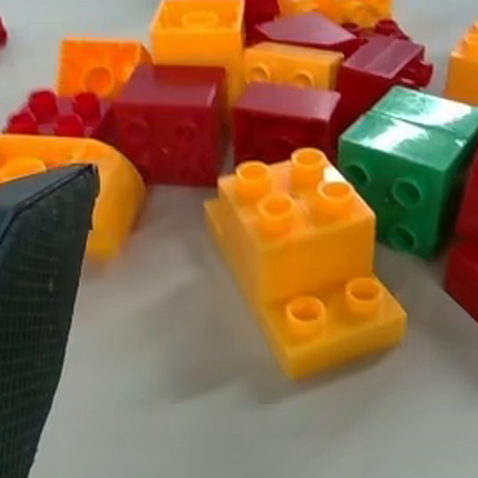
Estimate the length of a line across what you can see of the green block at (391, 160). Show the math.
True size ~ 3.4 cm
Opposite edges: (340, 141), (460, 186)
Size in the image = sqrt((460 - 340)**2 + (186 - 141)**2) = 128 px
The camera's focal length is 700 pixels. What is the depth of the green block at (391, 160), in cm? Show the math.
Distance = focal length * true size / size in the image = 700 * 3.4 / 128 = 18.6 cm
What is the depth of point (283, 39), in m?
0.24
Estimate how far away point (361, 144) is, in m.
0.18
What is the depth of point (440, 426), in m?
0.15
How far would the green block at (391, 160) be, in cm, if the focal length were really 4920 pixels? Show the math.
Distance = focal length * true size / size in the image = 4920 * 3.4 / 128 = 130.7 cm
